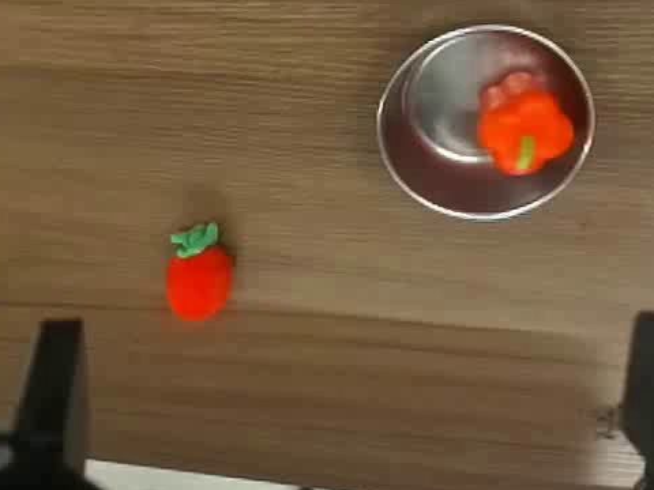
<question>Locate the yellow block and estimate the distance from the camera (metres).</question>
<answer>No yellow block in view, so I can't say.</answer>
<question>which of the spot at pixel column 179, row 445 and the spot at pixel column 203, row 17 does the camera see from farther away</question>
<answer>It would be the spot at pixel column 179, row 445.</answer>
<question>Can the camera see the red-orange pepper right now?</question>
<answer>Yes.</answer>
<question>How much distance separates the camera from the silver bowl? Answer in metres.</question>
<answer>Maybe 0.62 metres.</answer>
